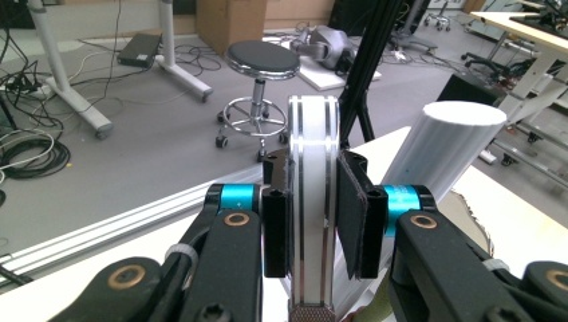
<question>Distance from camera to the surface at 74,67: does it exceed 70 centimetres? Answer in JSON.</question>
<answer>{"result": true}</answer>
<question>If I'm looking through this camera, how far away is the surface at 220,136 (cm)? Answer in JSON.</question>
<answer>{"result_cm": 140.4}</answer>
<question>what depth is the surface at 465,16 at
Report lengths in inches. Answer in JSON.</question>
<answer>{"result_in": 175.3}</answer>
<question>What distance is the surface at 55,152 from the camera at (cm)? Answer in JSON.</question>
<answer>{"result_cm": 117.1}</answer>
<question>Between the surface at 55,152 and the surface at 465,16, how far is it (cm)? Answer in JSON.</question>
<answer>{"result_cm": 543.0}</answer>
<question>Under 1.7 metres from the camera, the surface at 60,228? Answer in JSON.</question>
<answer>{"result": true}</answer>
